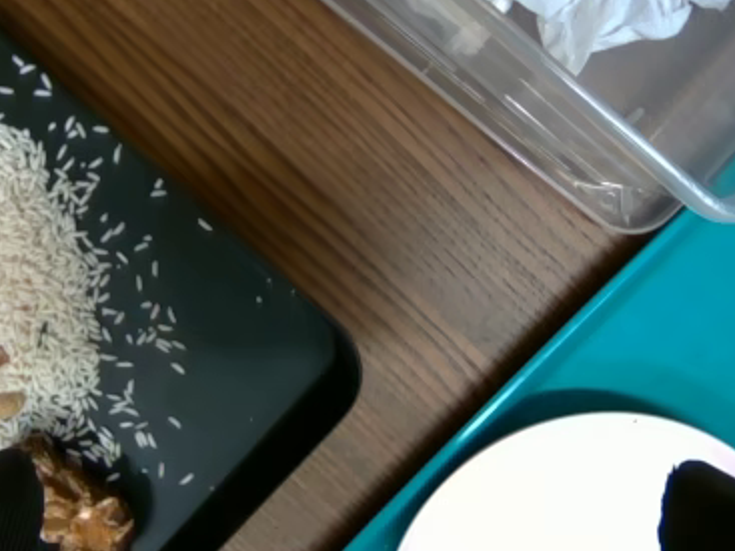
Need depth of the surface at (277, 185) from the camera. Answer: The depth is 0.275 m.
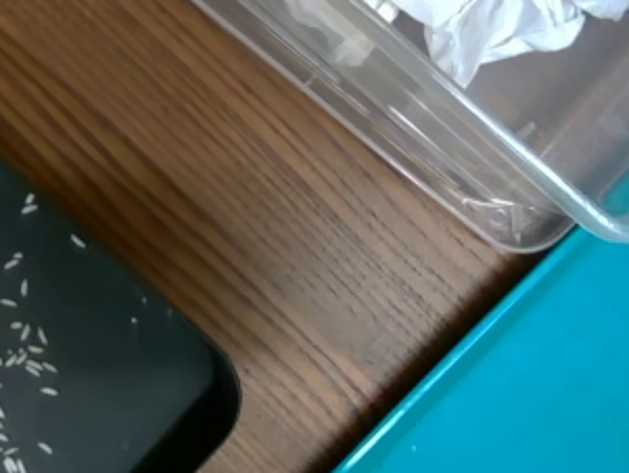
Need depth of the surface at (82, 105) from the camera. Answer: The depth is 0.268 m.
